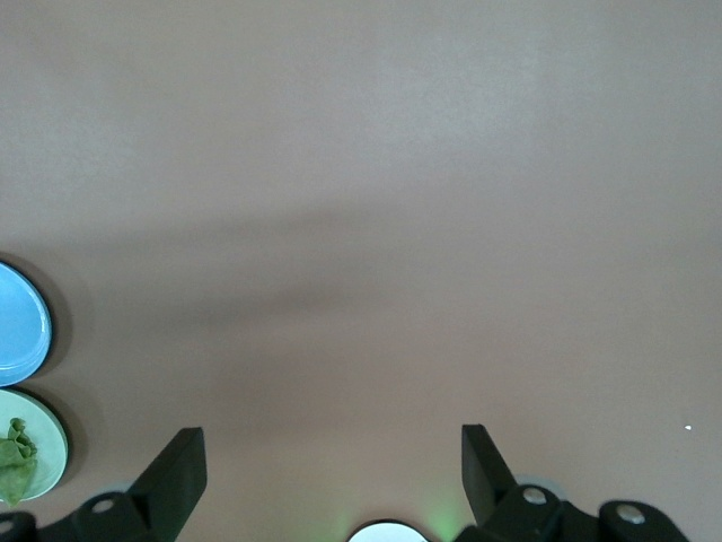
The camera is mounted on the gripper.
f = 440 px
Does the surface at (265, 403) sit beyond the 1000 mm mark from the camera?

no

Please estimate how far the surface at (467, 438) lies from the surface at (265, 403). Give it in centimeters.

56.4 cm

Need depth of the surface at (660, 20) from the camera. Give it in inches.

20.2 in

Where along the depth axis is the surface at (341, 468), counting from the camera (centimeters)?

67.9 cm

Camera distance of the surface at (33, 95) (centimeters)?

55.4 cm

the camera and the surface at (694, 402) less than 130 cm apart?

yes

